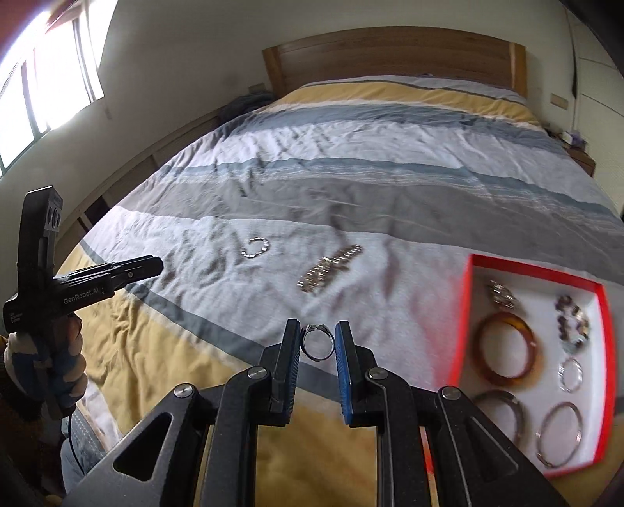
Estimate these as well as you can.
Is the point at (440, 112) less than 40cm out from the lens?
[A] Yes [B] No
[B] No

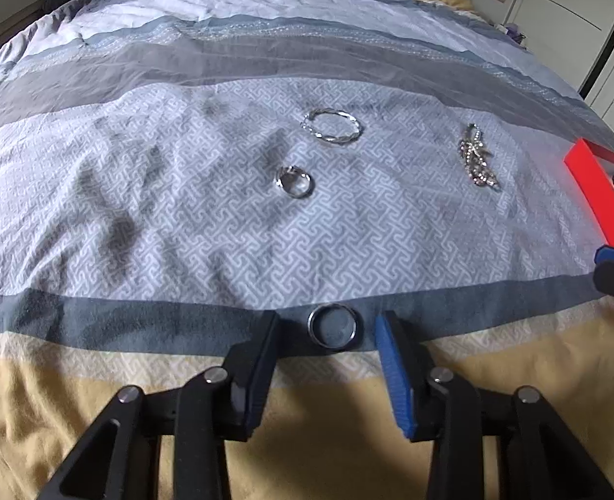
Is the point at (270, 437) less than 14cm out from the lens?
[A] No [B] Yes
[B] Yes

